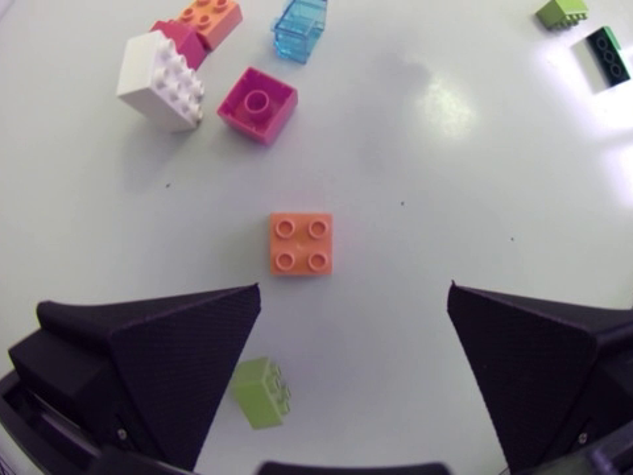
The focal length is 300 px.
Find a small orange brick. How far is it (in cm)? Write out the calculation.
Location: (301, 244)
Endpoints: (269, 244), (332, 244)
Span in pixels = 332 − 269 = 63 px
Physical span ≈ 3.2 cm
Distance = focal length × physical span ÷ span in pixels = 300 × 3.2 ÷ 63 = 15.2 cm
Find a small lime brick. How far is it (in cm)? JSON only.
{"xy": [260, 393], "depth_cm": 12.8}
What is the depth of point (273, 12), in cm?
16.5
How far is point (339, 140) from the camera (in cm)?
16.9
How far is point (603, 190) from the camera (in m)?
0.200
